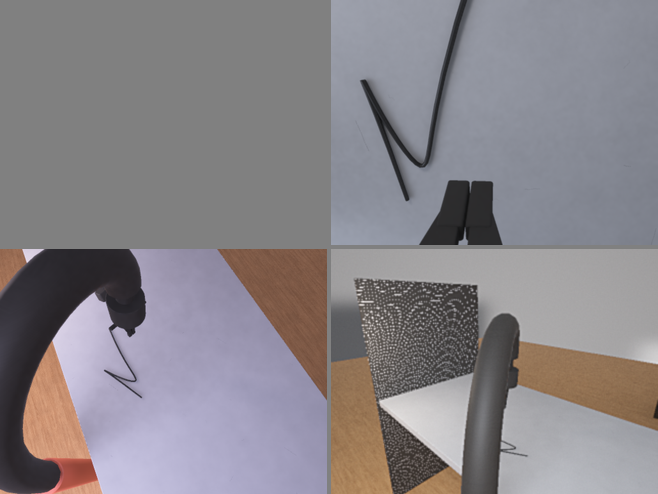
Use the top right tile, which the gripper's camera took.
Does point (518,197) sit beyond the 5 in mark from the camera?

yes

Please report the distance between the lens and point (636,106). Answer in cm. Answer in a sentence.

Measured from the camera, point (636,106) is 20.1 cm away.

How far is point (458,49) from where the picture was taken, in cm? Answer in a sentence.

Along the camera's viewing axis, point (458,49) is 18.4 cm out.

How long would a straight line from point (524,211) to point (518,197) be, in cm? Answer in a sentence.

The straight-line distance between point (524,211) and point (518,197) is 2.4 cm.

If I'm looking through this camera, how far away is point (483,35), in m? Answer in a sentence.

Looking through the camera, point (483,35) is about 0.179 m away.

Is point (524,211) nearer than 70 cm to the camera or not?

yes

